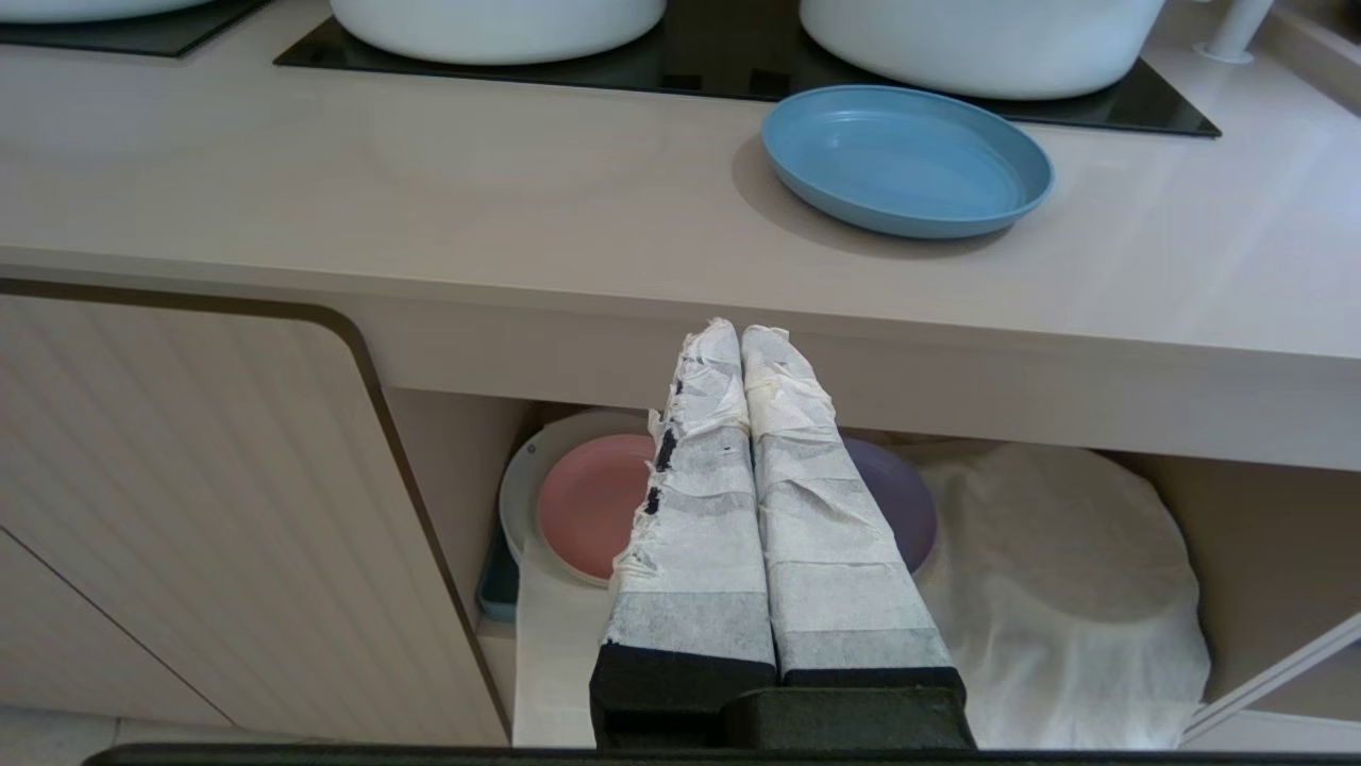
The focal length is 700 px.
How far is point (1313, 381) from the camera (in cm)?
38.7
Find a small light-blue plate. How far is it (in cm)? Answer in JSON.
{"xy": [909, 163], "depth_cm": 49.4}
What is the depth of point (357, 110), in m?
0.51
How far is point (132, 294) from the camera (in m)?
0.41
